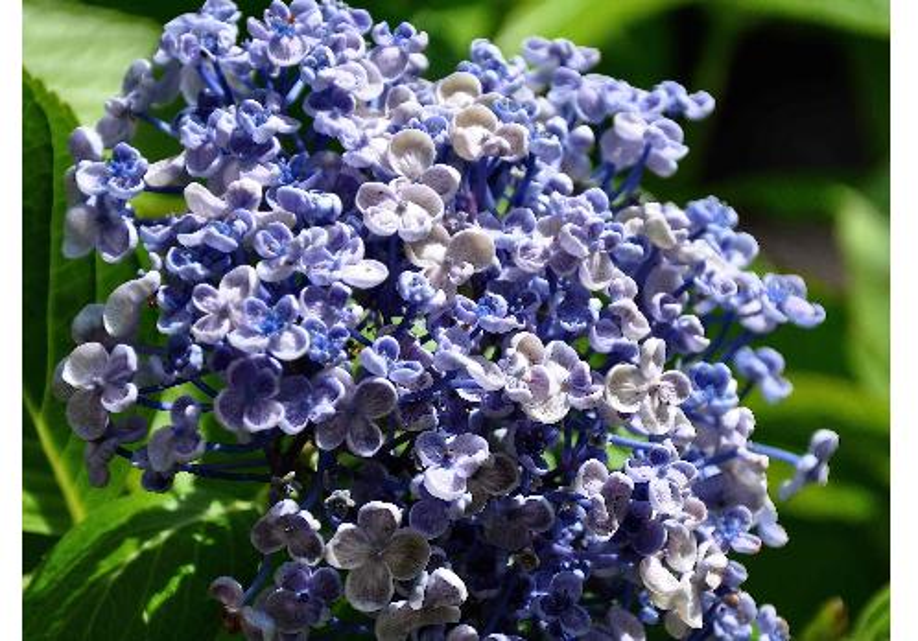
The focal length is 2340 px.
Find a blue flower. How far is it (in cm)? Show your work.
Position in the image: (98, 385)
Edge pixels: (82, 437), (117, 345)
Apparent size = sqrt((117 - 82)^2 + (437 - 345)^2) = 98 px
Real size: about 2.2 cm
Depth = focal length * real size / apparent size = 2340 * 2.2 / 98 = 52.5 cm
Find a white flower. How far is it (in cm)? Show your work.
Position in the image: (682, 579)
Edge pixels: (671, 634), (692, 533)
Apparent size = sqrt((692 - 671)^2 + (634 - 533)^2) = 103 px
Real size: about 2.3 cm
Depth = focal length * real size / apparent size = 2340 * 2.3 / 103 = 52.3 cm
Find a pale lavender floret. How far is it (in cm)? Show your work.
Position in the image: (376, 555)
Edge pixels: (358, 608), (393, 505)
Apparent size = sqrt((393 - 358)^2 + (608 - 505)^2) = 109 px
Real size: about 2.3 cm
Depth = focal length * real size / apparent size = 2340 * 2.3 / 109 = 49.4 cm
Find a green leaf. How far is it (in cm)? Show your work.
Position in the image: (52, 325)
Edge pixels: (26, 70), (59, 531)
Apparent size = sqrt((59 - 26)^2 + (531 - 70)^2) = 462 px
Real size: about 11.7 cm
Depth = focal length * real size / apparent size = 2340 * 11.7 / 462 = 59.3 cm
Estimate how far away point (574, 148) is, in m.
0.576
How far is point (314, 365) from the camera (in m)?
0.509
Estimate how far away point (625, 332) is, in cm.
52.9
